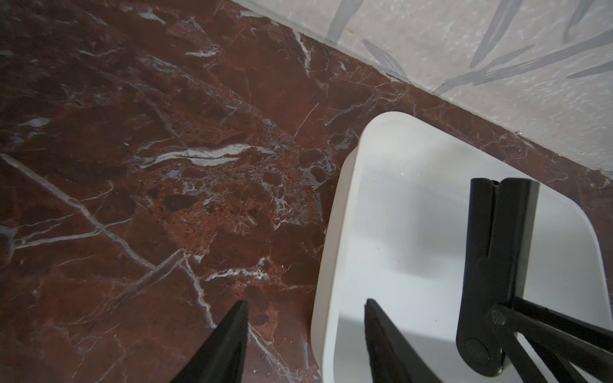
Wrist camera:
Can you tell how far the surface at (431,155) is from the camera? About 24.8 cm from the camera.
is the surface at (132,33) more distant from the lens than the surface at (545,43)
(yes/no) No
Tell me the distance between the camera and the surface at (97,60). The depth is 20.0 cm.
